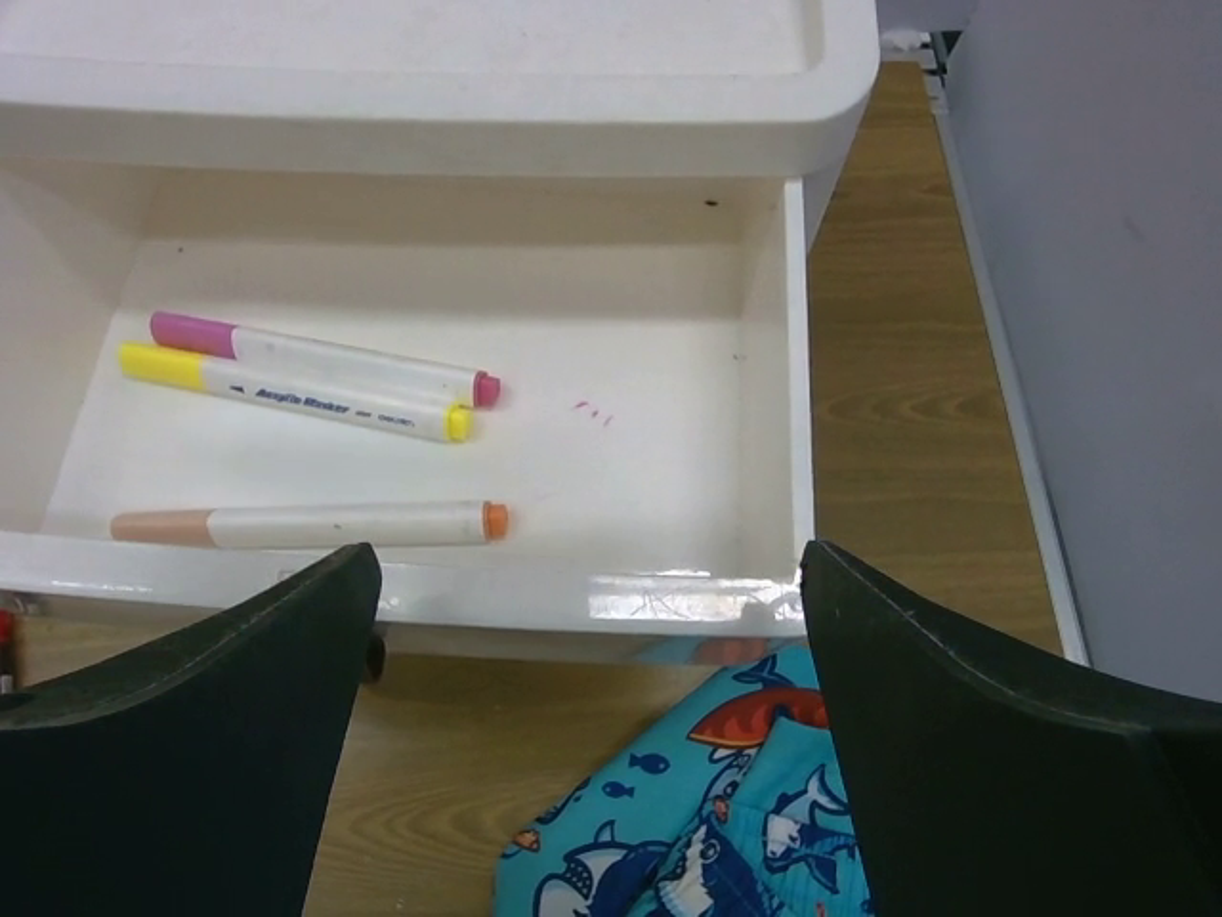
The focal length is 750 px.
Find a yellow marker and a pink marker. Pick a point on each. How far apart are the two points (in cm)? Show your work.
Yellow marker: pixel (422, 419), depth ≈ 24.9 cm
Pink marker: pixel (256, 348), depth ≈ 25.3 cm
Gap across the image ≈ 6.3 cm
Depth gap = 25.3 - 24.9 = 0.4 cm
Distance = sqrt(gap across the image^2 + depth gap^2) = sqrt(6.3^2 + 0.4^2) = 6.3 cm
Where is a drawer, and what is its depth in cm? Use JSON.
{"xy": [634, 306], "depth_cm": 27.3}
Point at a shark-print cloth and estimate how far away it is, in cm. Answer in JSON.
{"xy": [715, 816], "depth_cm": 33.3}
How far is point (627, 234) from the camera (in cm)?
28.4
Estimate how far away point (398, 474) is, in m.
0.247
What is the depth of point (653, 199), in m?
0.290
